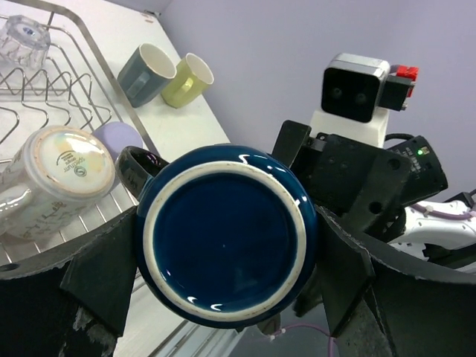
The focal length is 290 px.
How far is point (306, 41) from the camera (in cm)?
72.4
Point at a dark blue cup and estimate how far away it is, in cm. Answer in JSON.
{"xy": [227, 223], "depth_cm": 12.6}
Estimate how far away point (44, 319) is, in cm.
7.1
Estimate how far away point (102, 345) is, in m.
0.100
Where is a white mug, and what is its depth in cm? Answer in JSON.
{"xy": [60, 172], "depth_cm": 27.2}
